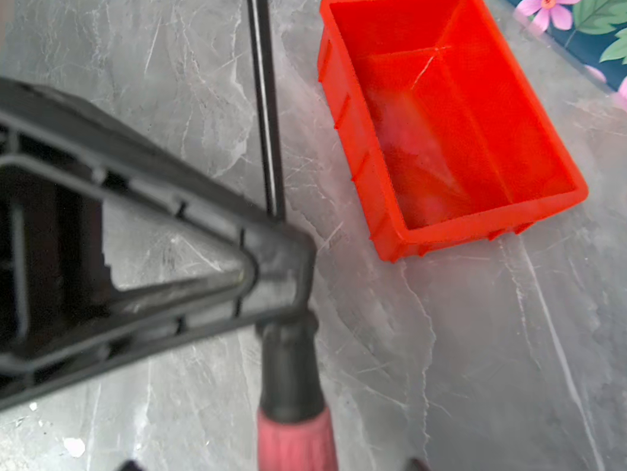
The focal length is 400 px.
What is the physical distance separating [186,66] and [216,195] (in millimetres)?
311

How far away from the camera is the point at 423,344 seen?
11.45 inches

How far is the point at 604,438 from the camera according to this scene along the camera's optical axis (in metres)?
0.29

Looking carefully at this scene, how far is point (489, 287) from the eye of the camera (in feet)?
1.05

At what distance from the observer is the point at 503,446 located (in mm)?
274

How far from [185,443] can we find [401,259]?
19.4cm

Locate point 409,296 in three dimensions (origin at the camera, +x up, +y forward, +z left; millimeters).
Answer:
(-42, 303, -67)

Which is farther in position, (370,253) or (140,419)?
(370,253)

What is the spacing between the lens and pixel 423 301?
304mm

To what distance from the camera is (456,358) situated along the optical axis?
0.959 ft

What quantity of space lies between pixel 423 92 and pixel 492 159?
83mm

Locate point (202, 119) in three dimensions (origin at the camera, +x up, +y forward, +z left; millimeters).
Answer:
(91, 331, 94)

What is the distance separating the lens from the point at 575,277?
0.34 meters

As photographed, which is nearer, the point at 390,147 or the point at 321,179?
the point at 321,179

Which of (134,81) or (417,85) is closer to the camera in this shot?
(134,81)

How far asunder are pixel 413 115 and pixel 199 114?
0.19 meters

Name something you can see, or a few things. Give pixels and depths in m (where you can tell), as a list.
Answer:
- bench [597,401]: 0.301 m
- empty red bin [474,220]

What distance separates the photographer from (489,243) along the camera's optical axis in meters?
0.34
